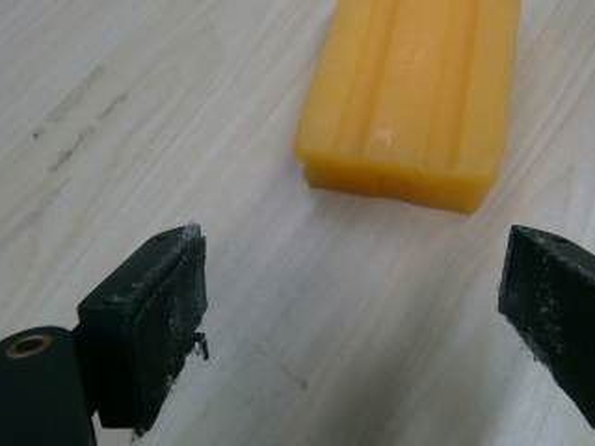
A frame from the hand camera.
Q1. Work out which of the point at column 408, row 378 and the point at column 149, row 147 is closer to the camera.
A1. That's the point at column 408, row 378.

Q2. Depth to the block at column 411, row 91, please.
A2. Its depth is about 139 millimeters.

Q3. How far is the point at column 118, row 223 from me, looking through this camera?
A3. Around 179 millimeters.

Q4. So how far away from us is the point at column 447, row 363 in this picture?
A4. About 134 millimeters.

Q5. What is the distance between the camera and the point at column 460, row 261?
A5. The camera is 145 millimeters from the point at column 460, row 261.

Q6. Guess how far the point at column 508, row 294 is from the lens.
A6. 92 millimeters from the camera.

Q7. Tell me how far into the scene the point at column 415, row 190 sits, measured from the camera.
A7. Somewhere near 142 millimeters.

